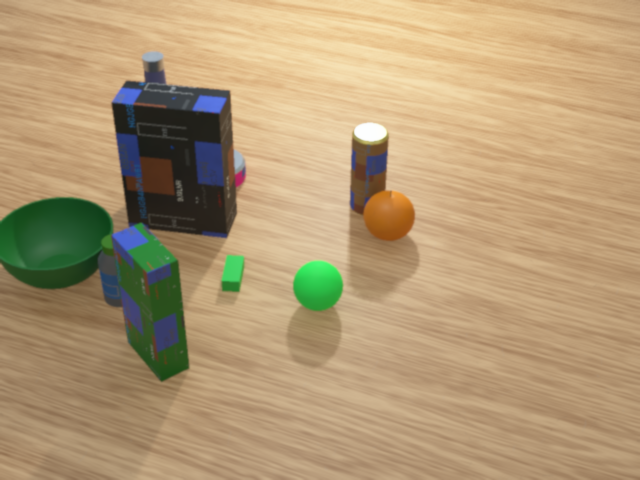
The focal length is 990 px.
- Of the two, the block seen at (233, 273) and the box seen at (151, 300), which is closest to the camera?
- The box.
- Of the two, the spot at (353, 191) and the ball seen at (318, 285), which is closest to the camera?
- The ball seen at (318, 285).
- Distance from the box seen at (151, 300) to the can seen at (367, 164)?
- 0.43 meters.
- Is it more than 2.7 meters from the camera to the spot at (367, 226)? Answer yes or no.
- No.
